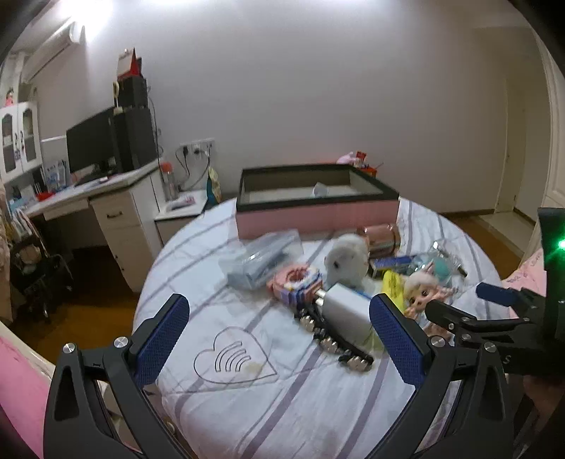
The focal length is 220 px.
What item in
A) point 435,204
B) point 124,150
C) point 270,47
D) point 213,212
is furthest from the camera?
point 435,204

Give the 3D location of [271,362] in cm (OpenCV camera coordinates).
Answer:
(-0.5, 10.8, 15.8)

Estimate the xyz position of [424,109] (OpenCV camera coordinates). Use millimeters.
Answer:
(1226, -1024, 1293)

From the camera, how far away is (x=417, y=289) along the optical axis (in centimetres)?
17.1

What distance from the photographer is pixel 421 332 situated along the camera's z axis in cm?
6.8

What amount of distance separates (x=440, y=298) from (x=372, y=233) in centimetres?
12.9

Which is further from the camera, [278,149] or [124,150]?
[278,149]

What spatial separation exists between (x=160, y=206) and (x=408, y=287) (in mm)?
1353

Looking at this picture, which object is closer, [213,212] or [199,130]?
[213,212]

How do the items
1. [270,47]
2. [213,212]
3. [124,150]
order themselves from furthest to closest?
[270,47], [124,150], [213,212]

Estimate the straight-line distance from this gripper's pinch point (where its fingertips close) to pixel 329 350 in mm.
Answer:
86

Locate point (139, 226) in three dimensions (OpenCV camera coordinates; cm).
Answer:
(-70.9, -3.3, 95.8)

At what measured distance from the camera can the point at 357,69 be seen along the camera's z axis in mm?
1136

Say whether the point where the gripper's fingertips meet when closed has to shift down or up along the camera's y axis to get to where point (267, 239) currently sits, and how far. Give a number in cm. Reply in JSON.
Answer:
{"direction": "up", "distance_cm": 2.7}

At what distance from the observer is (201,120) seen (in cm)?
122.1

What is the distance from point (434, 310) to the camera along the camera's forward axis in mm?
132

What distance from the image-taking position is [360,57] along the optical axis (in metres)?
1.086

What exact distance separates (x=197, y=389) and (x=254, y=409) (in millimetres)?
49

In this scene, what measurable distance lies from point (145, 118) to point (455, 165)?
264.2 cm

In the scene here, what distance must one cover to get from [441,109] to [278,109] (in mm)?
1485

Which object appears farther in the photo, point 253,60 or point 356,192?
point 253,60

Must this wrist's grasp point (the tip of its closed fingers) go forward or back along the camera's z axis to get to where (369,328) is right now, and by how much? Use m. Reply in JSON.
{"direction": "forward", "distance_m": 0.024}

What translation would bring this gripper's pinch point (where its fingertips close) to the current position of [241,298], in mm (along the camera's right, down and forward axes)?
(-39, 37, 95)

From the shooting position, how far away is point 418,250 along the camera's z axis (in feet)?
0.915

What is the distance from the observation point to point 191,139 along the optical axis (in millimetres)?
1275

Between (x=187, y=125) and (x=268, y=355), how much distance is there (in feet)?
4.766

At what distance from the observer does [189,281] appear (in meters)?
0.249
